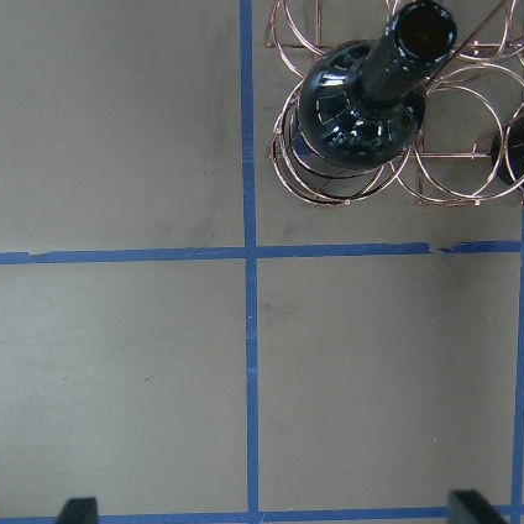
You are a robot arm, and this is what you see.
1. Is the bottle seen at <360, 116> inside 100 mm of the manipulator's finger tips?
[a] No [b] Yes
a
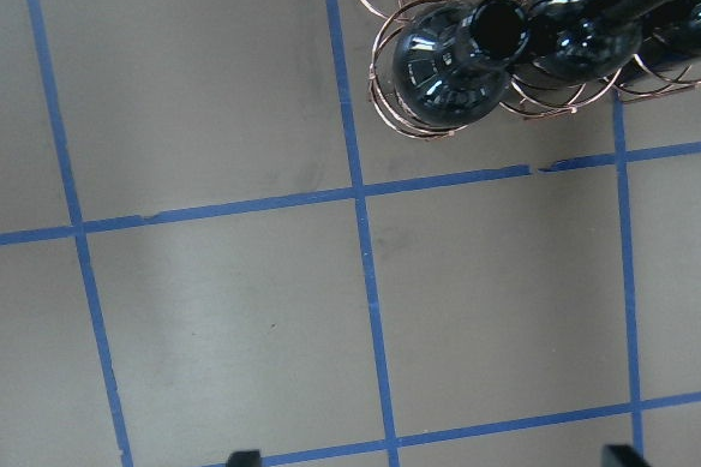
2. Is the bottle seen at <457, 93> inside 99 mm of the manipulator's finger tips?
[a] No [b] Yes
a
